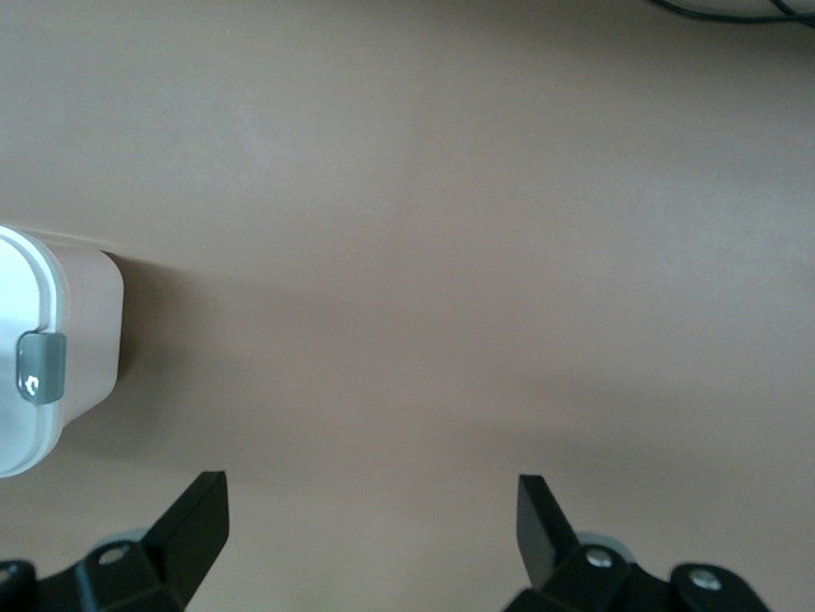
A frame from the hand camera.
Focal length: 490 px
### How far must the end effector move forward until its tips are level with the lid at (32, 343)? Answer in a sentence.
Only counting the approach direction, the lid at (32, 343) is forward of the fingertip plane by 28.5 cm.

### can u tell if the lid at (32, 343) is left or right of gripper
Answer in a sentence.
To bring the tool in line with the lid at (32, 343), nudge it left.

